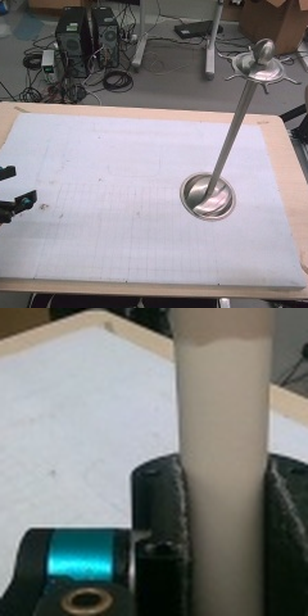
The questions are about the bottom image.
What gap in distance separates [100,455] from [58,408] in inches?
4.75

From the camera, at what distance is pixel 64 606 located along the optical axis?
67 mm

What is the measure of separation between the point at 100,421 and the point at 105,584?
2.039 ft

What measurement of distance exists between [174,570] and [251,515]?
2.4 cm

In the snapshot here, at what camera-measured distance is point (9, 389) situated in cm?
77.4

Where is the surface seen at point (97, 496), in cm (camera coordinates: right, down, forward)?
(-5.4, 3.3, 57.3)

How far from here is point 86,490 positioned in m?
0.583

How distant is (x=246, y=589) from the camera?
9.8 centimetres

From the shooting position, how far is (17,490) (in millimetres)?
592

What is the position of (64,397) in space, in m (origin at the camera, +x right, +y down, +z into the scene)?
(-0.110, -0.079, 0.744)

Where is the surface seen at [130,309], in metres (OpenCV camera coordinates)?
(-0.069, -0.453, 1.796)

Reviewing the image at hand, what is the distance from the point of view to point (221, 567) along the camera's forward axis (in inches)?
3.79

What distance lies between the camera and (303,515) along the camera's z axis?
8.3 cm

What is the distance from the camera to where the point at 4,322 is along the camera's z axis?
2.302m

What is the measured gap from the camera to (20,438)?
0.670 m
